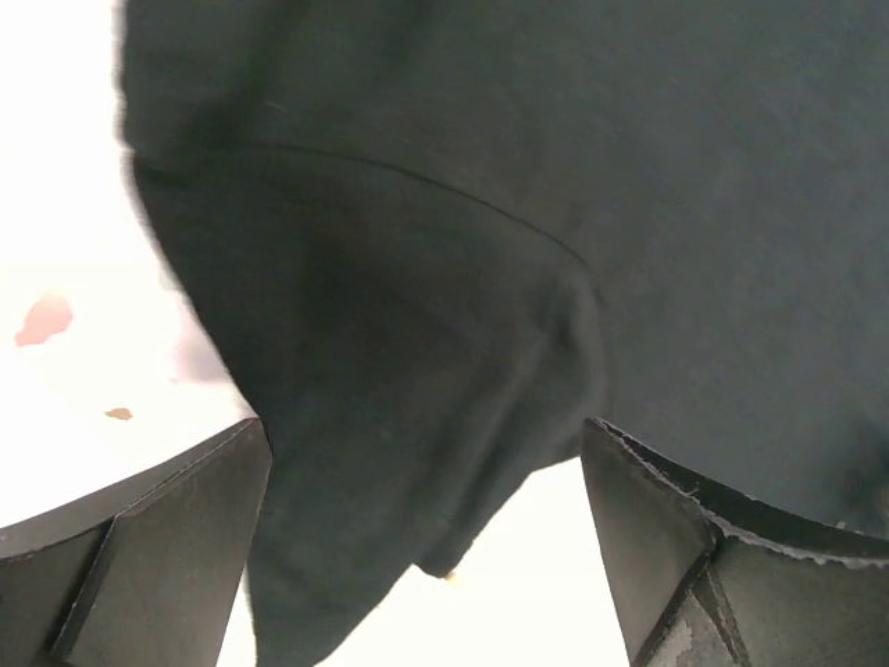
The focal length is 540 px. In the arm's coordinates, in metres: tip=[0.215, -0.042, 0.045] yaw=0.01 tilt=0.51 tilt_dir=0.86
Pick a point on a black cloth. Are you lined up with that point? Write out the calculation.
Black cloth: at (404, 418)
Where the gripper would land: (387, 364)
Offset right in the image ≈ 0.005 m
Offset up in the image ≈ -0.022 m
Image right, in the arm's axes = (cos(yaw), sin(yaw)) = (cos(0.01), sin(0.01)) = (1.000, 0.010)
Image up, in the arm's axes = (-sin(yaw), cos(yaw)) = (-0.010, 1.000)
Move = offset right × image right + offset up × image up = 0.005 × (1.000, 0.010) + (-0.022) × (-0.010, 1.000) = (0.005, -0.022) m
Goal = tip + move = (0.215, -0.042) + (0.005, -0.022) = (0.220, -0.064) m
Length of the move = √(0.005² + (-0.022)²) = 0.023 m
Lined up (within 0.02 m)? 0.023 ≥ 0.02, so no
